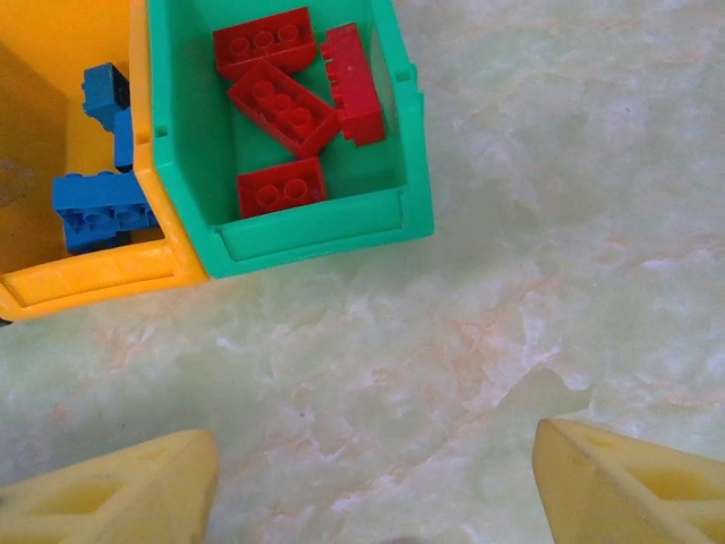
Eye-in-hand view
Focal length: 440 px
Which way should the camera turn, left or right, for the blue brick near 107,91 to still be visible after whatever is at the centre of the current view has left the frame?
left
To hold on to the orange bin near 51,40 for as long as possible while panning, which way should the camera go, left or right?
left
Swinging the camera right or left: which one points it more at the orange bin near 51,40?
left
